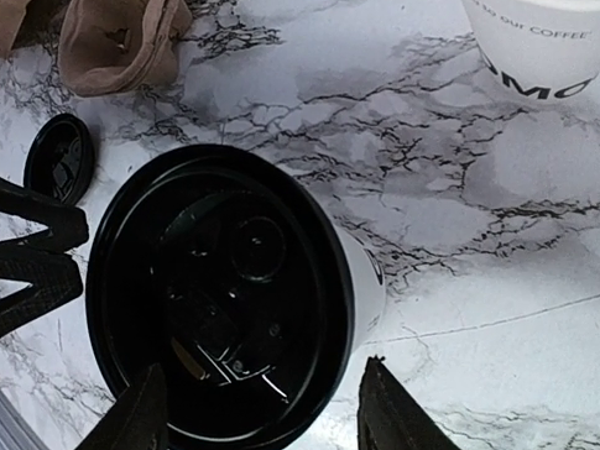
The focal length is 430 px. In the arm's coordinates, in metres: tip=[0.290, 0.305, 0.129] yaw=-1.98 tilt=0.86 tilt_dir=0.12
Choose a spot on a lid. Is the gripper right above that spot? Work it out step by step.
Lid: at (220, 278)
Where the gripper would land: (288, 375)
Gap right in the image: about -0.021 m
Gap up in the image: about 0.027 m
Image right, in the arm's axes = (cos(yaw), sin(yaw)) = (cos(-1.98), sin(-1.98)) = (-0.398, -0.917)
Image up, in the arm's axes = (-sin(yaw), cos(yaw)) = (0.917, -0.398)
Move = gap right * image right + gap up * image up = -0.021 * (-0.398, -0.917) + 0.027 * (0.917, -0.398) = (0.033, 0.009) m
Target = tip + move = (0.290, 0.305) + (0.033, 0.009) = (0.323, 0.314) m
Distance to move = sqrt(0.033^2 + 0.009^2) = 0.034 m
Lined up (within 0.02 m)? 0.034 >= 0.02, so no
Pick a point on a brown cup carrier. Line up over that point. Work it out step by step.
Brown cup carrier: at (126, 16)
Where the gripper would land: (288, 375)
Gap right in the image: about -0.173 m
Gap up in the image: about 0.226 m
Image right, in the arm's axes = (cos(yaw), sin(yaw)) = (cos(-1.98), sin(-1.98)) = (-0.398, -0.917)
Image up, in the arm's axes = (-sin(yaw), cos(yaw)) = (0.917, -0.398)
Move = gap right * image right + gap up * image up = -0.173 * (-0.398, -0.917) + 0.226 * (0.917, -0.398) = (0.276, 0.069) m
Target = tip + move = (0.290, 0.305) + (0.276, 0.069) = (0.566, 0.374) m
Distance to move = sqrt(0.276^2 + 0.069^2) = 0.284 m
Lined up to begin with (within 0.02 m)? 0.284 >= 0.02, so no
